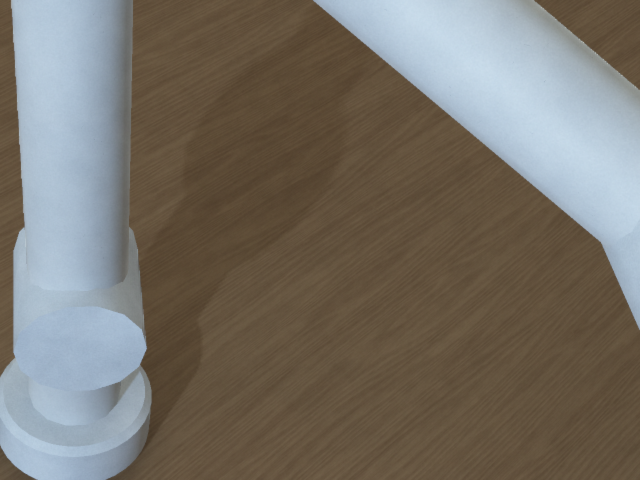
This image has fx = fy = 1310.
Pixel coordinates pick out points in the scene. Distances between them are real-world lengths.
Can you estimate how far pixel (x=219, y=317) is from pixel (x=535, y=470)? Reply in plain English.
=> The vector from pixel (x=535, y=470) to pixel (x=219, y=317) has a length of 8.7 inches.
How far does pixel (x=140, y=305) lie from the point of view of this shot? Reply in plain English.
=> Pixel (x=140, y=305) has a depth from the camera of 26.5 inches.
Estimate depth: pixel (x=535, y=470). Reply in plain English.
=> The depth of pixel (x=535, y=470) is 31.2 inches.
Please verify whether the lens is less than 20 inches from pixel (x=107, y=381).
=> no
